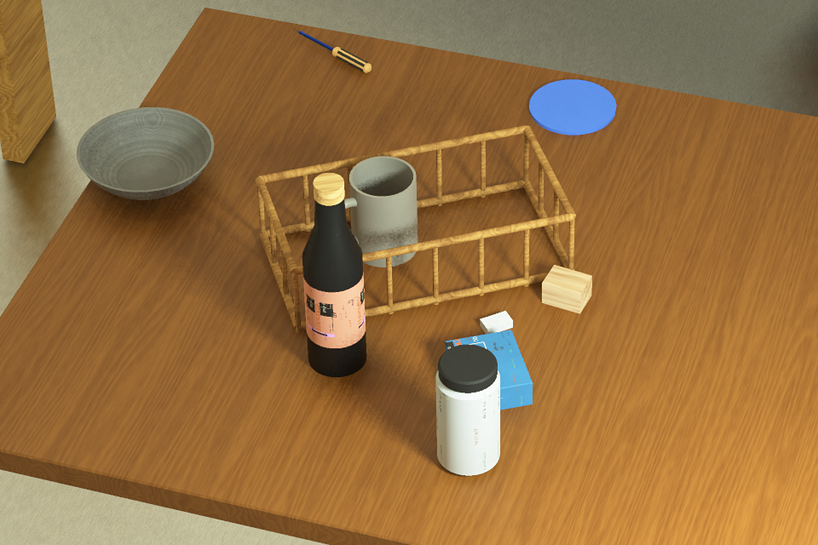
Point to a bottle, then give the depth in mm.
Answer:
(333,285), 2717 mm

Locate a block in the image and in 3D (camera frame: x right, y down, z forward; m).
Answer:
[567,289], at (0.164, 0.017, 2.852)

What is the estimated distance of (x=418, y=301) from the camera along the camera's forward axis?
2.870 metres

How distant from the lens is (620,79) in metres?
4.712

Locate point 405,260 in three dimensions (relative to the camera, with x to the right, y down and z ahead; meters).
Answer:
(-0.004, -0.013, 2.930)

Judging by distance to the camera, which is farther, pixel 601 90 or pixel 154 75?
pixel 154 75

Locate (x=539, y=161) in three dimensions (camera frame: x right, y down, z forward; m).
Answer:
(0.139, -0.118, 2.926)

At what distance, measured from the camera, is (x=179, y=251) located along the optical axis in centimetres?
295.3

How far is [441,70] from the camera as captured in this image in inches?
125.62

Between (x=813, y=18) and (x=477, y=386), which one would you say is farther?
(x=813, y=18)

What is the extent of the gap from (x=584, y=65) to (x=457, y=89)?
5.275ft

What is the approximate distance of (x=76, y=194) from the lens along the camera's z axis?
4505mm

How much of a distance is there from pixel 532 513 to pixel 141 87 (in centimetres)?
222.5

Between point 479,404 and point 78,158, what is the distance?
63.4 centimetres

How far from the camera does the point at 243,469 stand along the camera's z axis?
2700mm

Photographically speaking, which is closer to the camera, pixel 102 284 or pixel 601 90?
pixel 102 284

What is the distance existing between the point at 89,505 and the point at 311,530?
1.364m

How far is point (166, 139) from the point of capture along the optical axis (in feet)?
10.103

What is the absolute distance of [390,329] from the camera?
285.1 cm
